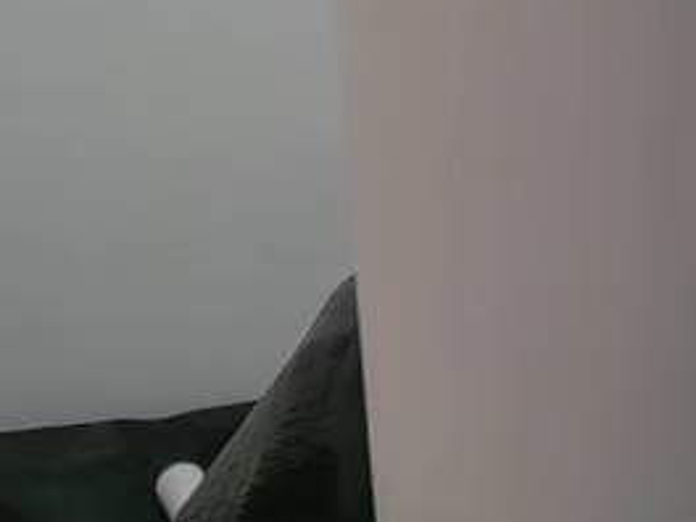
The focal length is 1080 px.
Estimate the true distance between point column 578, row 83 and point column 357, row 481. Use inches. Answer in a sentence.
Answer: Measured point to point, point column 578, row 83 and point column 357, row 481 are 1 in apart.
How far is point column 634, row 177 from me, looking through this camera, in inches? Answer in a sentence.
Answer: The estimated depth of point column 634, row 177 from the camera is 2 in.
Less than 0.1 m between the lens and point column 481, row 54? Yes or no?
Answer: yes
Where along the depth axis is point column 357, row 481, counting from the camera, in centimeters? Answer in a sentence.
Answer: Along the camera's viewing axis, point column 357, row 481 is 6 cm out.
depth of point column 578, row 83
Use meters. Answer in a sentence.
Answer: Along the camera's viewing axis, point column 578, row 83 is 0.05 m out.
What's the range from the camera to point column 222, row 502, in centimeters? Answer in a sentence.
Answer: Along the camera's viewing axis, point column 222, row 502 is 7 cm out.
